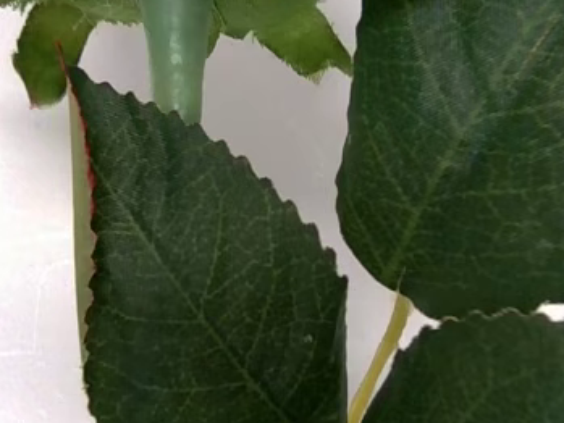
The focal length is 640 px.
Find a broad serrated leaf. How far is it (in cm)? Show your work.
Position in the image: (209, 326)
Opposite edges: (91, 282), (335, 270)
Size in the image = sqrt((335 - 91)^2 + (282 - 270)^2) = 244 px
Real size: about 2.9 cm
Distance = focal length * real size / size in the image = 640 * 2.9 / 244 = 7.6 cm
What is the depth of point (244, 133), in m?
0.155
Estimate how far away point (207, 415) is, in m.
0.075
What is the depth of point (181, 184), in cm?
7.2
